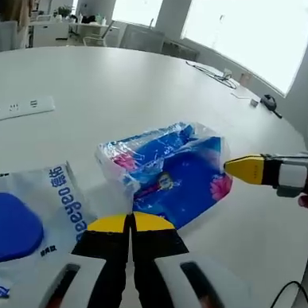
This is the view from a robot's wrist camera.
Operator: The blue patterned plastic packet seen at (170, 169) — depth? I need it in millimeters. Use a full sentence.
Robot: Looking through the camera, the blue patterned plastic packet seen at (170, 169) is about 152 mm away.
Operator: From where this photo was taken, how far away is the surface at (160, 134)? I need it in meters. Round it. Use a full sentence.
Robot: The surface at (160, 134) appears at a camera distance of 0.18 m.
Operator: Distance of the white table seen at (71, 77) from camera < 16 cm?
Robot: No.
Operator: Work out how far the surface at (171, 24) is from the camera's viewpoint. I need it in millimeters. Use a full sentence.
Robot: The range from the camera to the surface at (171, 24) is 2123 mm.
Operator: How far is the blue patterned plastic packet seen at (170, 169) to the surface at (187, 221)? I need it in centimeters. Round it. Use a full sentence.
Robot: A straight line from the blue patterned plastic packet seen at (170, 169) to the surface at (187, 221) would be 5 cm long.
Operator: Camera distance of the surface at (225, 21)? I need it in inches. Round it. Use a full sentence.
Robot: The estimated depth of the surface at (225, 21) from the camera is 62 in.
